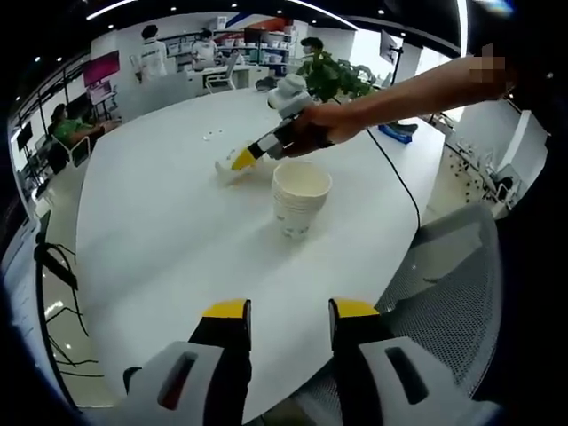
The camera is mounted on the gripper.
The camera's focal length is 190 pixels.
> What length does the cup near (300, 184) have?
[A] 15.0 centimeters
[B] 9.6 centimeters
B
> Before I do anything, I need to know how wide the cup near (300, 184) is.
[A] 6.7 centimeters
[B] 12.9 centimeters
A
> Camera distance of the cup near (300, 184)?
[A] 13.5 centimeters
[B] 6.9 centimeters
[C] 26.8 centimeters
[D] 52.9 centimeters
C
